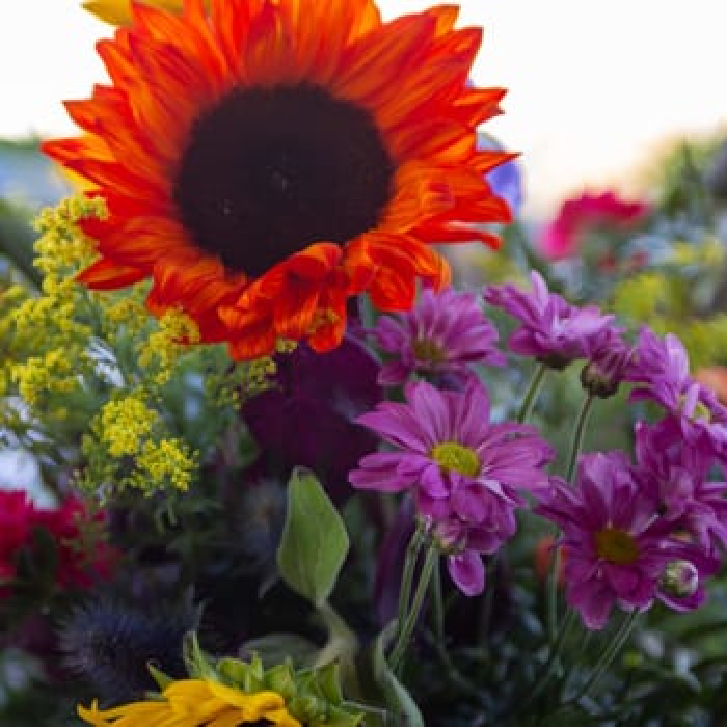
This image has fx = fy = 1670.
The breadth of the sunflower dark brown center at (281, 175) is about 59 mm.
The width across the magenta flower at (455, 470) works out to 46 mm.
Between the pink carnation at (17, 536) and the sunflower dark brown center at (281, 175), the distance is 138 mm.
